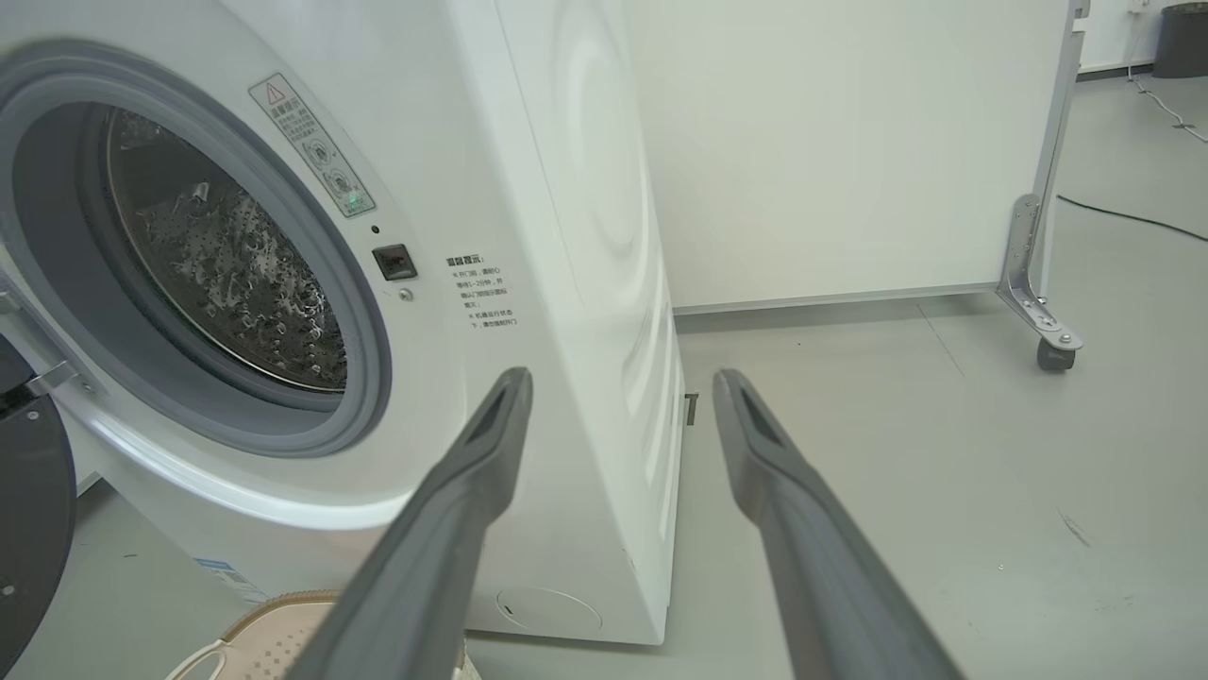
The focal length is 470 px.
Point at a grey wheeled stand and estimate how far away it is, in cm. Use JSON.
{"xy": [1059, 338], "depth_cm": 65.4}
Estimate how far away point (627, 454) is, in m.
0.379
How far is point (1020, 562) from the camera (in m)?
0.473
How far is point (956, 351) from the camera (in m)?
0.755
